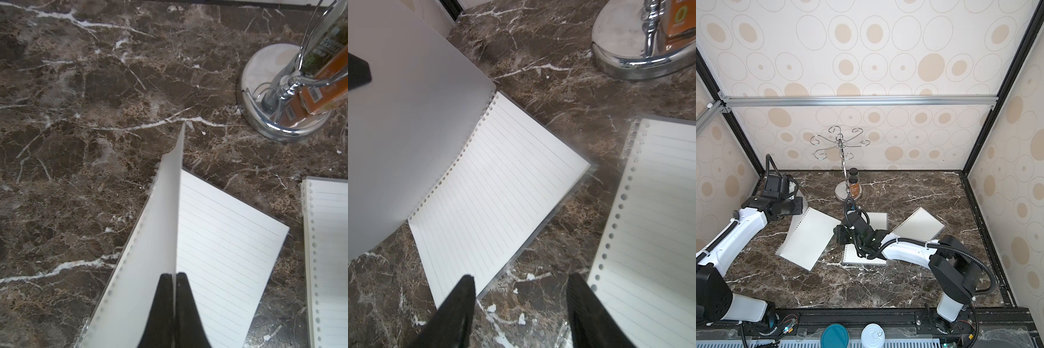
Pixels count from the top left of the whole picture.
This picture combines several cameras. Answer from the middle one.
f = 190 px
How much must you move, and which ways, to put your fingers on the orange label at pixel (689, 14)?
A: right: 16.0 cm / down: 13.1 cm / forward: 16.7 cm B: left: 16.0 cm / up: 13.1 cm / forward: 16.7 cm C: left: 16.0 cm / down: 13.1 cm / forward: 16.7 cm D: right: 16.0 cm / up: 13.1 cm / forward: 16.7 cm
D
